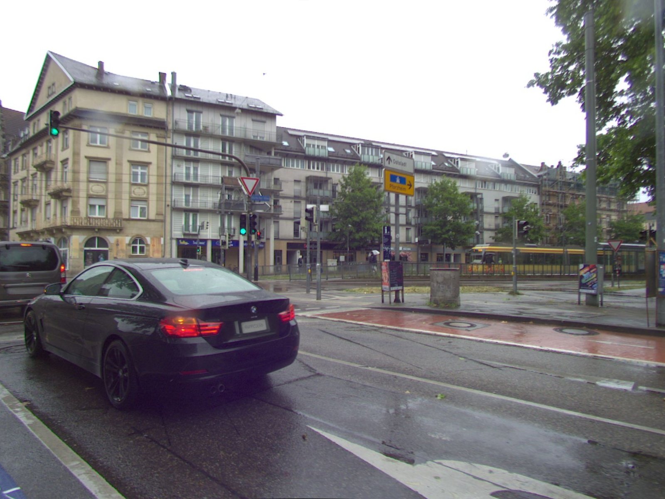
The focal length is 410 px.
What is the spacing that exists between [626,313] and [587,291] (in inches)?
58.0

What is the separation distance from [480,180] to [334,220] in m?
28.3

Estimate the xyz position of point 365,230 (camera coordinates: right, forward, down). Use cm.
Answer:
(396, 5029, -216)

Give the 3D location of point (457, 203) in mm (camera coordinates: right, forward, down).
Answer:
(17132, 58436, -6125)

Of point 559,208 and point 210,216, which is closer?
point 210,216

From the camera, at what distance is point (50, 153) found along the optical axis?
45.2 metres

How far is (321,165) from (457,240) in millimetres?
21616

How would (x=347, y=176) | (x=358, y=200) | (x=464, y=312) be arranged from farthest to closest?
1. (x=347, y=176)
2. (x=358, y=200)
3. (x=464, y=312)

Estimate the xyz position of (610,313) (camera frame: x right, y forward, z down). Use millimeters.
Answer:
(7319, 11465, 1638)

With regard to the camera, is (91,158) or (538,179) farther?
(538,179)

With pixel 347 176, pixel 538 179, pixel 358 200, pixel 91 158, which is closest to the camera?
pixel 91 158

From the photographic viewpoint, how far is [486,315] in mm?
10301

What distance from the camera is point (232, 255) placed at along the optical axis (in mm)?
50769

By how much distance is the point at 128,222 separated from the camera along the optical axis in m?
41.6

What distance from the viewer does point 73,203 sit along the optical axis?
3945 cm

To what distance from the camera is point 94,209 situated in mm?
40846

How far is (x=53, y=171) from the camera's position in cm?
4350

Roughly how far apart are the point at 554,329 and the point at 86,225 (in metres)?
42.3

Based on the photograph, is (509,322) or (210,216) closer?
(509,322)

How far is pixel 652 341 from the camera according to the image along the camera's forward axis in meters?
8.11

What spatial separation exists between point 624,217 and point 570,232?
17.2 m

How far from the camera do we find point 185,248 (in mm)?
48145

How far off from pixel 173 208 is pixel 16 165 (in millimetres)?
27434
